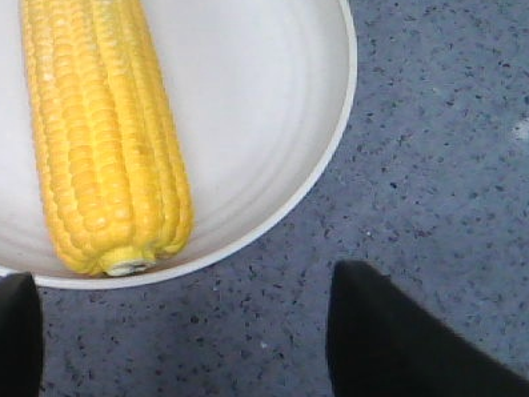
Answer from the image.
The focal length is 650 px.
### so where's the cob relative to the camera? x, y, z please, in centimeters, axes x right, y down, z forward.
(-2.1, 1.8, 19.9)

